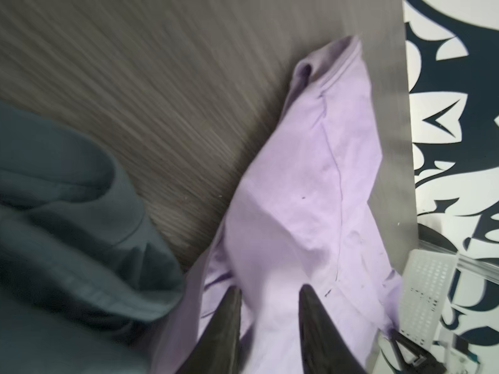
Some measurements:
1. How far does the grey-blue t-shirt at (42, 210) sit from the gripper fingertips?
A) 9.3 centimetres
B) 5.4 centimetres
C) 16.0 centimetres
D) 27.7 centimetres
A) 9.3 centimetres
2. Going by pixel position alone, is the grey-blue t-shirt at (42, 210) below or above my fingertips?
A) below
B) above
B) above
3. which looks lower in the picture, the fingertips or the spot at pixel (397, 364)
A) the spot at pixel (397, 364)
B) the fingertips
A) the spot at pixel (397, 364)
